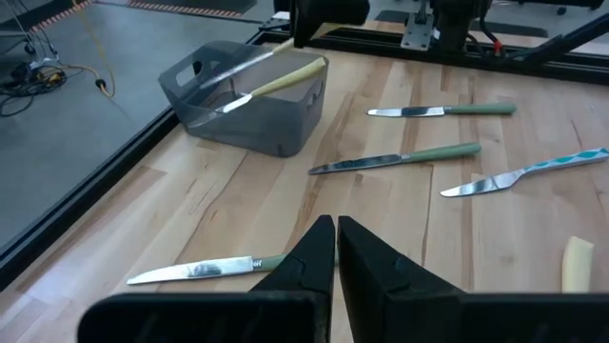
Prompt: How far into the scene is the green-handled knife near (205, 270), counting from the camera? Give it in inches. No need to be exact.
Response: Close to 11 inches.

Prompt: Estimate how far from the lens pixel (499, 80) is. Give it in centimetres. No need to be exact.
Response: The depth is 52 centimetres.

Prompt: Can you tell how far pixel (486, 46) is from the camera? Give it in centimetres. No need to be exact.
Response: I'd estimate 56 centimetres.

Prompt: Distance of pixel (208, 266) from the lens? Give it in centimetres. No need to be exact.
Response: Pixel (208, 266) sits about 29 centimetres away.

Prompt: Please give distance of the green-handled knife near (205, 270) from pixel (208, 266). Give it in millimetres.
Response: It's about 5 millimetres.

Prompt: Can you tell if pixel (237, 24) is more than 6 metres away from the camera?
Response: No

